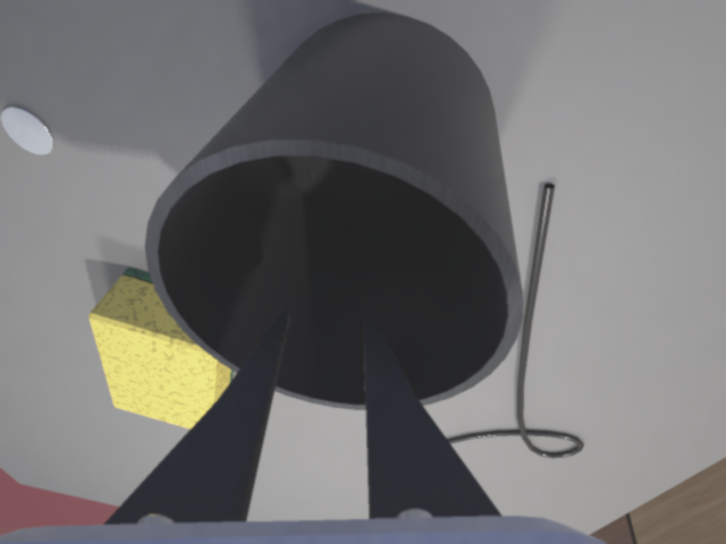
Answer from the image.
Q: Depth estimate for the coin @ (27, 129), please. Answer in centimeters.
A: The depth is 19.1 centimeters.
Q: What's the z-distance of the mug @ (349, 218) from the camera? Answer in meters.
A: Maybe 0.192 meters.
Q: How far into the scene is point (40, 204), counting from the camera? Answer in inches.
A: I'd estimate 8.9 inches.
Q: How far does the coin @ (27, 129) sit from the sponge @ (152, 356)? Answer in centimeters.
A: They're about 12.5 centimeters apart.
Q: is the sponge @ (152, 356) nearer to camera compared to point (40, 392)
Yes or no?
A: yes
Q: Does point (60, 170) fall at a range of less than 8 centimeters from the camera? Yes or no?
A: no
